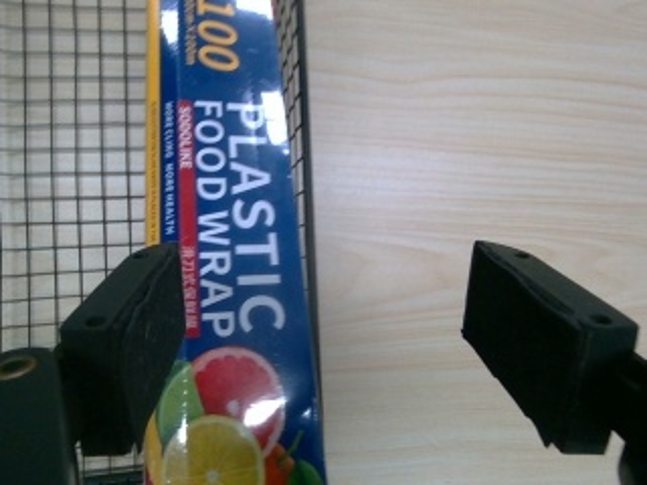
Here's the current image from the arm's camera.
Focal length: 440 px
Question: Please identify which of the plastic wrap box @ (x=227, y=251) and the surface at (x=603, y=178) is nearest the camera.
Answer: The plastic wrap box @ (x=227, y=251)

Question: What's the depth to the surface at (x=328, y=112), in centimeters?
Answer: 25.7 cm

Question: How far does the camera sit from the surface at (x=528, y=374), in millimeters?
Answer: 83 mm

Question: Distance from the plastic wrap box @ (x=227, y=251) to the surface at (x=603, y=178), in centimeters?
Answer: 26.7 cm

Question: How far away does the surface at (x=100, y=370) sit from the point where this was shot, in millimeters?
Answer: 65 mm

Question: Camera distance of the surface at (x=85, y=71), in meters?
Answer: 0.226 m

